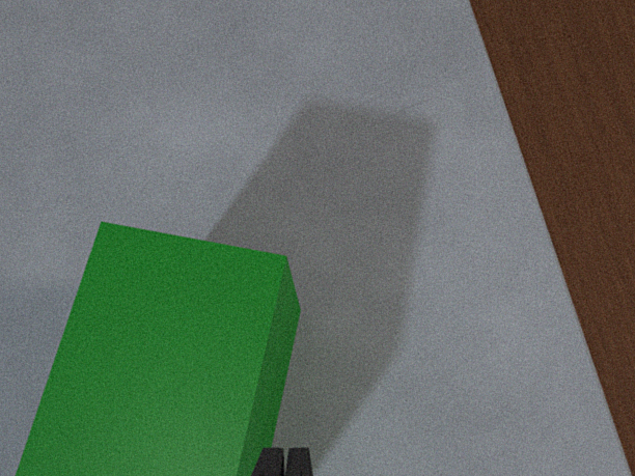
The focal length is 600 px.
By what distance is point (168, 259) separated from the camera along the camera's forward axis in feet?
0.53

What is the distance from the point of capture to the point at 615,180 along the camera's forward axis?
1.19 meters

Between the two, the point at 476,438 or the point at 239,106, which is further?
the point at 239,106

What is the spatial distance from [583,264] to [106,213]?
1.08m

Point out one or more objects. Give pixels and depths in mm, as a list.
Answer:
- block (165, 365): 152 mm

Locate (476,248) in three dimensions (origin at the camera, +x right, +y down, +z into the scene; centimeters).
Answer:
(6.3, 0.4, 23.5)

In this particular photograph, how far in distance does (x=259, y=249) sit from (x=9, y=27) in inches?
6.00

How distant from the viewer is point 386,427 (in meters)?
0.21

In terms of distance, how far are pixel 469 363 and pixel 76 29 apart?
0.721ft

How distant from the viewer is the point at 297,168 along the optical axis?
0.25 m

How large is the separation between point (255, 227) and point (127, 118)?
0.07m

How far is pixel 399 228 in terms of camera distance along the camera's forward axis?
0.24 m

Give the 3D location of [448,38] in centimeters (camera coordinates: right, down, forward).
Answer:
(5.9, -8.9, 26.6)

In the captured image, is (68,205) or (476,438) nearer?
(476,438)

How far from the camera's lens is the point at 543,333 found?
22.4 cm

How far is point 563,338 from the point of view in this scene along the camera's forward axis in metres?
0.22

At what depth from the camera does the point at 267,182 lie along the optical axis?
0.25 metres

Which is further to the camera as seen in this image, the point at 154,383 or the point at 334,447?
the point at 334,447
